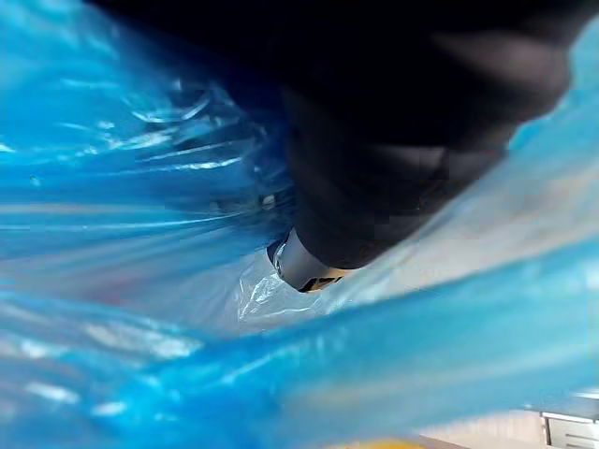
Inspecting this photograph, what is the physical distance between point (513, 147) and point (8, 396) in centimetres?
34.2

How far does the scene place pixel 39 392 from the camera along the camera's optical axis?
0.143 meters

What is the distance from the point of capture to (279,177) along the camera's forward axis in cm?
11.1

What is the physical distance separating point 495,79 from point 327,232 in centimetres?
5.2

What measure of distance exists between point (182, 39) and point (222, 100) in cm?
2.0

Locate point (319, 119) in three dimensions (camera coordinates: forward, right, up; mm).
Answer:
(67, 3, 27)

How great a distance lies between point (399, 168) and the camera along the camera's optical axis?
100 mm

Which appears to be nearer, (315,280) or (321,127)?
(321,127)

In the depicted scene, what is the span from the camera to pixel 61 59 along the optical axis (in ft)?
0.288

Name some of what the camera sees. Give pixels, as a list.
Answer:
- blue film (141, 186)

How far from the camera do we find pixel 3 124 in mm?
92

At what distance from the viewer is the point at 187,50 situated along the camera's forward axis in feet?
0.280

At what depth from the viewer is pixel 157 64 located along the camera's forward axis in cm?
8.9

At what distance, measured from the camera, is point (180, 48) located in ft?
0.278

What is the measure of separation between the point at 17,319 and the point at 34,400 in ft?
0.146

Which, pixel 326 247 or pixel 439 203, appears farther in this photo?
pixel 326 247

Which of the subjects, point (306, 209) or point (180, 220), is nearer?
point (306, 209)

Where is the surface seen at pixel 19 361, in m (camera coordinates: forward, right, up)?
(0.136, -0.139, -0.062)
